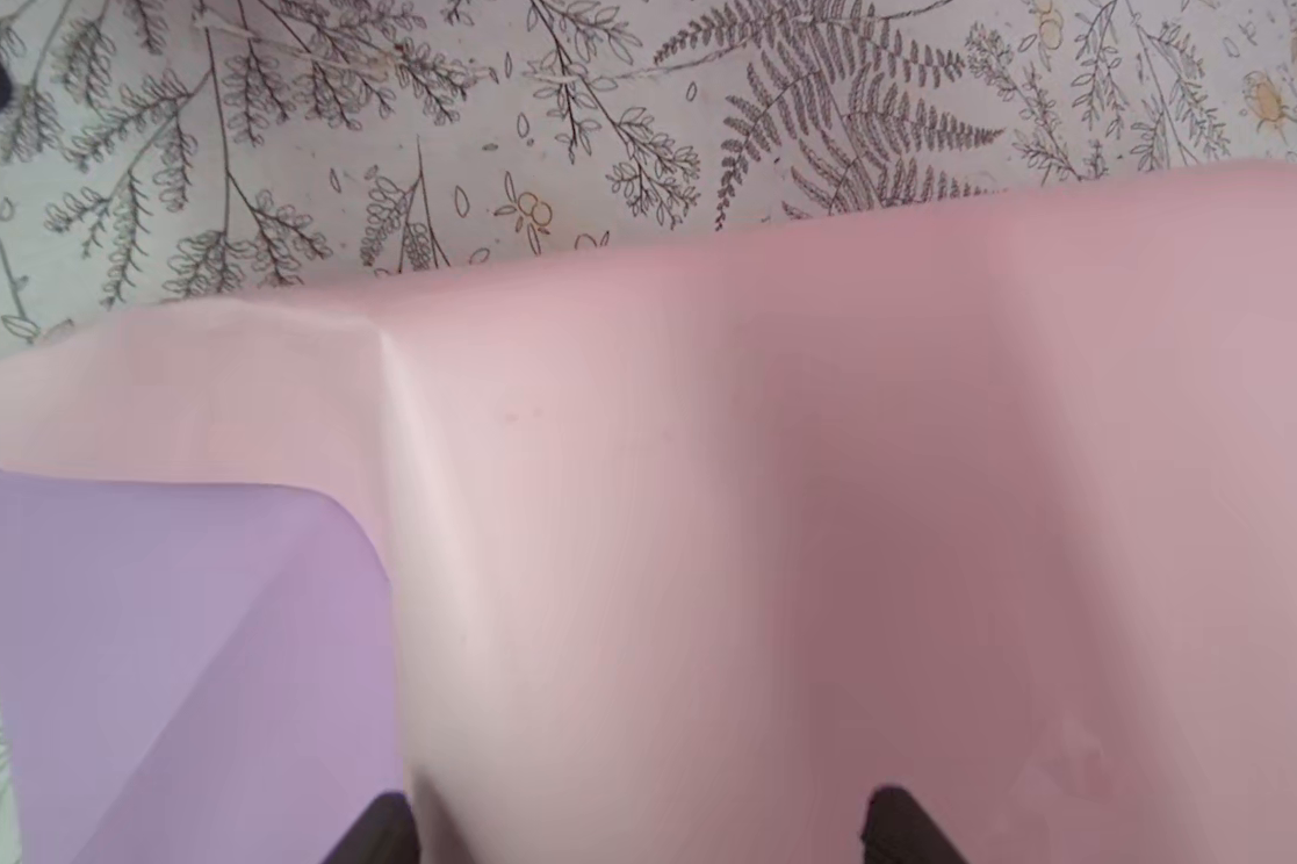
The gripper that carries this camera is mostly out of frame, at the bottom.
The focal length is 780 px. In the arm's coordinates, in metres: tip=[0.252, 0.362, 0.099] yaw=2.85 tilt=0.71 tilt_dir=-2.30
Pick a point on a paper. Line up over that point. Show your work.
Paper: at (866, 463)
Going straight down, the gripper lands at: (624, 832)
Gap right in the picture ≈ 0.039 m
Gap up in the picture ≈ 0.044 m
Picture right, in the arm's axes = (cos(yaw), sin(yaw)) = (cos(2.85), sin(2.85)) = (-0.958, 0.287)
Picture up, in the arm's axes = (-sin(yaw), cos(yaw)) = (-0.287, -0.958)
Move = gap right · picture right + gap up · picture up = 0.039 · (-0.958, 0.287) + 0.044 · (-0.287, -0.958) = (-0.050, -0.031) m
Target = tip + move = (0.252, 0.362) + (-0.050, -0.031) = (0.202, 0.331) m
Length of the move = √((-0.050)² + (-0.031)²) = 0.059 m
Lined up before the move (within 0.02 m)? 0.059 ≥ 0.02, so no
